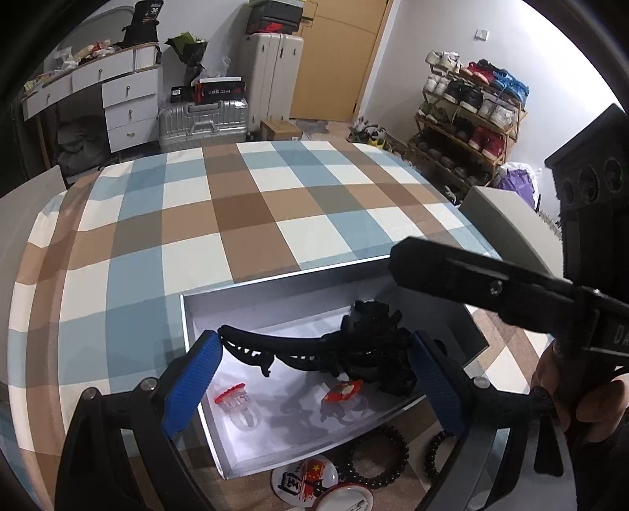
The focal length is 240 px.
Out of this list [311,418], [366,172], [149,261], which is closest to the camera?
[311,418]

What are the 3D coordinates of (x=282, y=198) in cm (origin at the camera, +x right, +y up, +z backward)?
(-4.0, 8.8, -29.4)

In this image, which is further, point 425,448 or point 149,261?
point 149,261

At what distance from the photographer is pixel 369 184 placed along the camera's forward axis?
369 millimetres

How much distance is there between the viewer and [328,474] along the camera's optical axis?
0.114m

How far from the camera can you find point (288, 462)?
0.077 meters

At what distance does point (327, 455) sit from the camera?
125mm

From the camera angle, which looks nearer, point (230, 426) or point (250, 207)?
point (230, 426)

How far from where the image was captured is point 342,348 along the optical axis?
0.106 m

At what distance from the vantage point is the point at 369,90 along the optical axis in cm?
180.9

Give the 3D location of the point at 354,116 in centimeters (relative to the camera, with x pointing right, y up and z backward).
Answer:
(38.7, 147.8, -200.3)

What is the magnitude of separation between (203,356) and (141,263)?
0.538 ft

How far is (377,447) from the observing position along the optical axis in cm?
13.4

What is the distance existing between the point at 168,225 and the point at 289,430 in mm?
230

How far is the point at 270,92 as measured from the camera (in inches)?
44.30

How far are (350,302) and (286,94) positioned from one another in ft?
4.859

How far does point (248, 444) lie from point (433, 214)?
389 mm

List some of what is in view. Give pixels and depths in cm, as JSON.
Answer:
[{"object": "open box", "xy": [275, 439], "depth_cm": 12.8}, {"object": "hair clip", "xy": [315, 350], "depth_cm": 10.6}]
